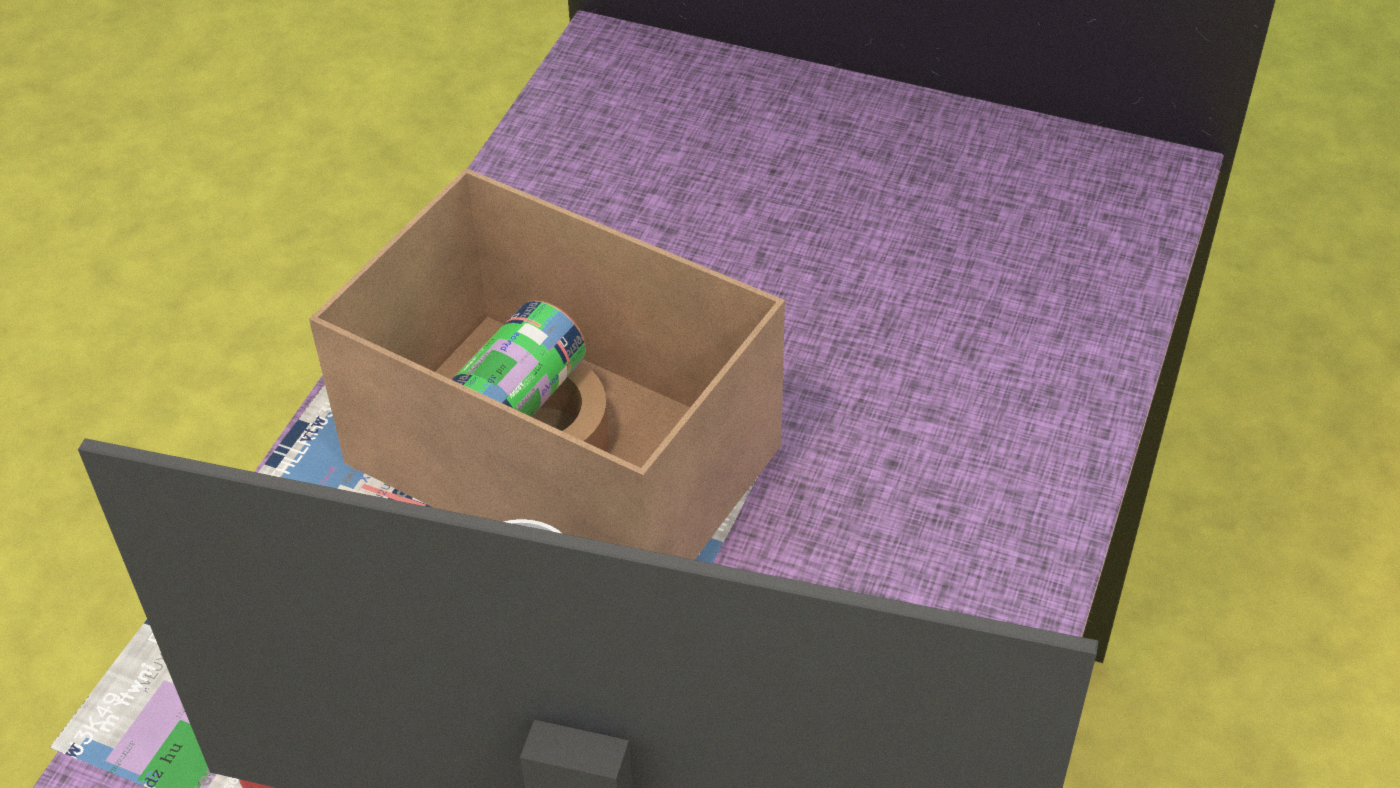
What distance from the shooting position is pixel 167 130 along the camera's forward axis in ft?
10.354

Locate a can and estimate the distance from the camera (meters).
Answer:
(526, 358), 1.446 meters

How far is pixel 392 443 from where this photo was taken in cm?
145.9

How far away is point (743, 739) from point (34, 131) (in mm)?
2536

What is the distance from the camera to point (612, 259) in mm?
1480

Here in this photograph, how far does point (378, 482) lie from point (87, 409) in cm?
137.7

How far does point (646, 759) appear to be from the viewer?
1.036 m

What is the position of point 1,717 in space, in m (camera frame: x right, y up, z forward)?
(-0.896, -0.415, 2.377)

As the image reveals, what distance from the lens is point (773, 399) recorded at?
1.470 metres

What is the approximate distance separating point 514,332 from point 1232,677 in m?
1.313

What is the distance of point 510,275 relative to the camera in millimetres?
1572

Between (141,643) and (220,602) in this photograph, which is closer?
(220,602)

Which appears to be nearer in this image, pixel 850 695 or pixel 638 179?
pixel 850 695

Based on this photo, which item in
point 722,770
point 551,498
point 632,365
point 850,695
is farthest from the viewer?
point 632,365

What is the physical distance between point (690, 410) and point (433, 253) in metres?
0.305

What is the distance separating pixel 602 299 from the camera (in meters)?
1.523

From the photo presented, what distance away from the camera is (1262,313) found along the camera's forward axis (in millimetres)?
2824

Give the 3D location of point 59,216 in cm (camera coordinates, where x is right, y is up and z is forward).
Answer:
(-104.2, 28.9, 301.4)
